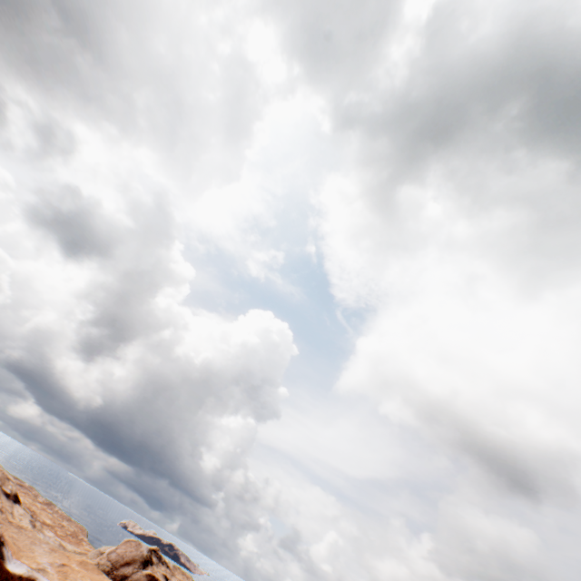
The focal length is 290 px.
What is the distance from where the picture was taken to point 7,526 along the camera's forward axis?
86.3 feet

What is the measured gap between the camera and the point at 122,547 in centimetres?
4034

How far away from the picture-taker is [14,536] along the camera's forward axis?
2542cm

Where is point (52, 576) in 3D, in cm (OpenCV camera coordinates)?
(-1826, 2195, 2227)

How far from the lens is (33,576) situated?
19875mm

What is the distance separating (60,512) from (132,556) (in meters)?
20.8

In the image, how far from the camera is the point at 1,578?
1922 cm

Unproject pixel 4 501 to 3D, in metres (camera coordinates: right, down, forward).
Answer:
(-28.33, 20.88, 28.73)

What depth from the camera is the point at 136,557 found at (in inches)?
1534

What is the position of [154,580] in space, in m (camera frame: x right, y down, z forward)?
(-17.01, 36.35, 36.41)

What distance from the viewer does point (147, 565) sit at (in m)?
38.7

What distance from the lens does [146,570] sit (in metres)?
37.8

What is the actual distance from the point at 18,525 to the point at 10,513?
5.19 feet

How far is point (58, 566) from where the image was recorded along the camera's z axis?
24.0 m
